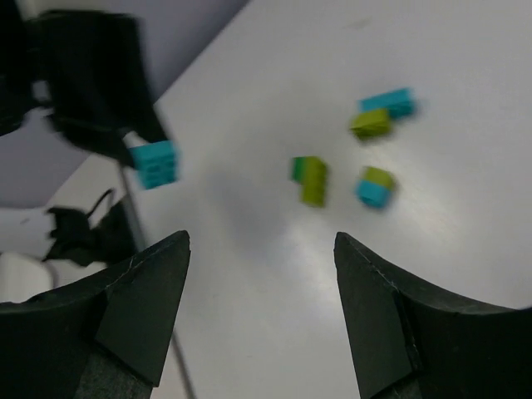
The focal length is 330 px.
After rotating the image 180 degrees, is the yellow-green brick at column 314, row 174 on the right or left of the cyan lego brick at column 400, row 103?
right
With the camera turning leftward, would whatever is at the centre of the current view leave the shot earlier or later than the green brick at column 371, row 124?
later
To crop this photo so the cyan lego brick at column 400, row 103 is cut out but the yellow-green brick at column 314, row 174 stays in, which side should be trimmed: left or right?
right
